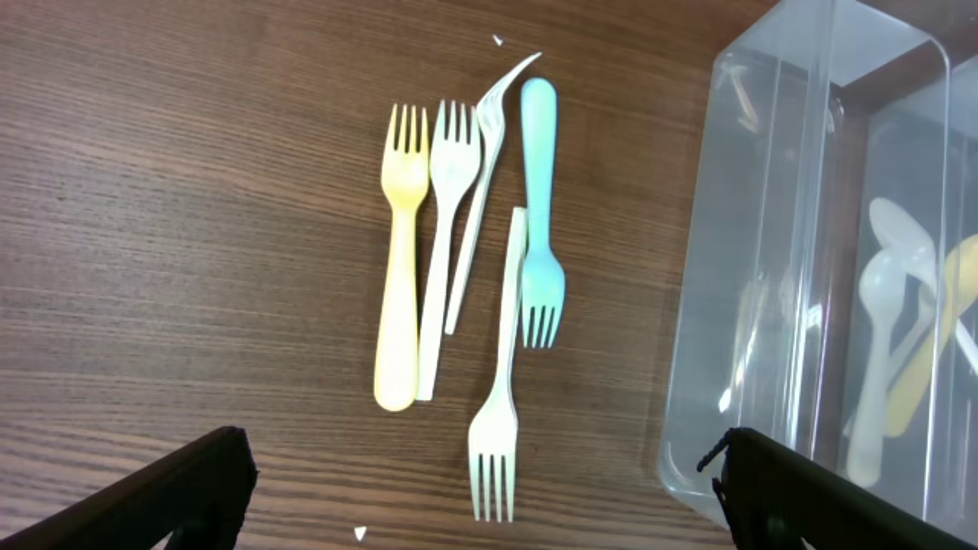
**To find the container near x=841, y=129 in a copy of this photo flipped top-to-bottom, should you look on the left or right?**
right

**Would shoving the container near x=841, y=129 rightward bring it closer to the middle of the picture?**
no

